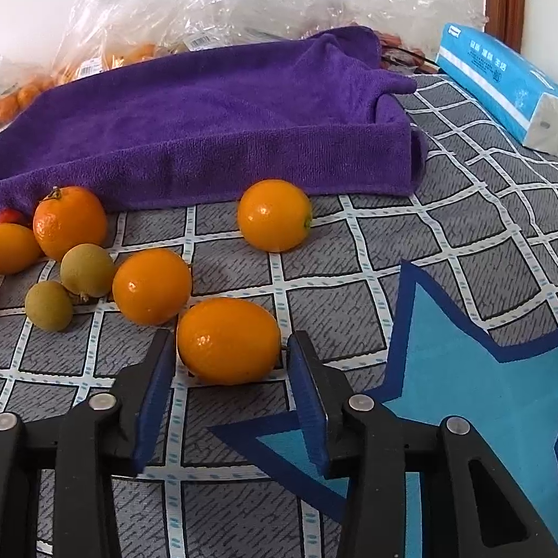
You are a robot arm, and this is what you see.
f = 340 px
If the arm was aimed at the small smooth orange at column 228, row 341 but stopped at the blue tissue pack, on which side of its target did it miss, right or left?
right
If the gripper ignored the item closer to the image's bottom edge, which of the blue tissue pack or the small smooth orange at column 228, row 341 would it pick?
the blue tissue pack
Would denying that the blue tissue pack is to the left of the small smooth orange at column 228, row 341 be a mistake?
no
If the purple towel at column 192, row 128 were slid sideways to the nearer side edge of the photo, which edge would it reach, right or left?
left
Pulled directly away from the camera, would the blue tissue pack lead the way ahead of the small smooth orange at column 228, row 341?
yes
If a scanner read this picture from top to bottom, which of the small smooth orange at column 228, row 341 or the blue tissue pack would get scanned first?
the blue tissue pack
